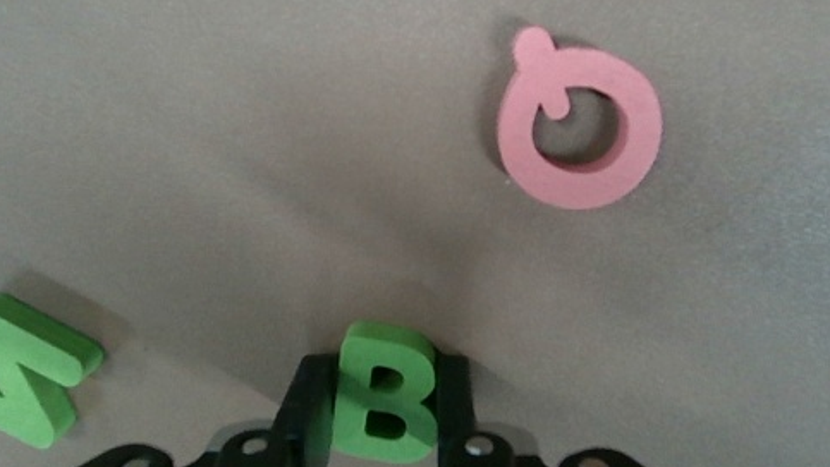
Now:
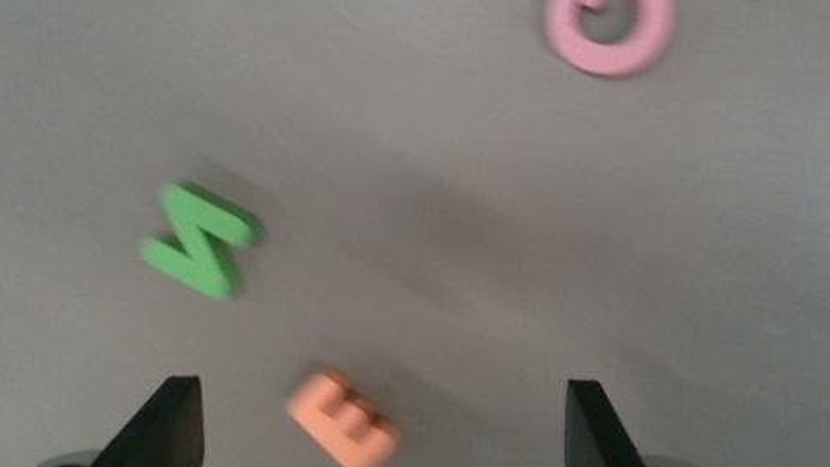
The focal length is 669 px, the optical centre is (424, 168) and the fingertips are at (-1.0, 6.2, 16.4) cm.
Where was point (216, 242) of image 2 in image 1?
[41, 380]
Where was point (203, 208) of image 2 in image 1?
[24, 341]
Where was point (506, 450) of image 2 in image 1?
out of view
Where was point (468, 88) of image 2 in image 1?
[385, 206]
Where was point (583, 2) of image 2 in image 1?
[545, 112]
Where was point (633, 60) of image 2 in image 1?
[602, 193]
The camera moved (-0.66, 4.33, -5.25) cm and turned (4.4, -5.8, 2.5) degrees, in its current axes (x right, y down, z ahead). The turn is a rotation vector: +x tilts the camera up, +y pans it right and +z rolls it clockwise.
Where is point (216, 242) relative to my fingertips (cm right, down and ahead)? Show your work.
In image 1: (41, 380)
Lens distortion: small
Corrected for the turn = (41, 380) rotated by (-4.4, 5.8, -2.5) degrees = (127, 441)
Parallax in y = 441 - 242 = 199 px
Pixels from centre = 441 - 168 = 273 px
Depth = (focal length * move down - pixels from centre * move ahead) / parallax = (669 * 4.33 - 273 * (-5.25)) / 199 = (2896.77 - (-1433.25)) / 199 = 4330.02 / 199 = 21.8 cm
Right of the camera = (x - centre x) * depth / focal length = (216 - 424) * 21.8 / 669 = -6.8 cm
Down from the camera = (y - centre y) * depth / focal length = (242 - 168) * 21.8 / 669 = 2.4 cm
From the fingertips = (right, down, depth) - fingertips = (-6.8, 2.4, 21.8) - (-1.0, 6.2, 16.4) = (-5.8, -3.8, 5.4) cm
Between the fingers? no
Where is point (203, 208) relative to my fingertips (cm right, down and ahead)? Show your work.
In image 1: (24, 341)
Lens distortion: small
Corrected for the turn = (24, 341) rotated by (-4.4, 5.8, -2.5) degrees = (112, 402)
Parallax in y = 402 - 208 = 194 px
Pixels from centre = 402 - 168 = 234 px
Depth = (focal length * move down - pixels from centre * move ahead) / parallax = (669 * 4.33 - 234 * (-5.25)) / 194 = (2896.77 - (-1228.5)) / 194 = 4125.27 / 194 = 21.3 cm
Right of the camera = (x - centre x) * depth / focal length = (203 - 424) * 21.3 / 669 = -7.0 cm
Down from the camera = (y - centre y) * depth / focal length = (208 - 168) * 21.3 / 669 = 1.3 cm
From the fingertips = (right, down, depth) - fingertips = (-7.0, 1.3, 21.3) - (-1.0, 6.2, 16.4) = (-6.0, -4.9, 4.9) cm
Between the fingers? no
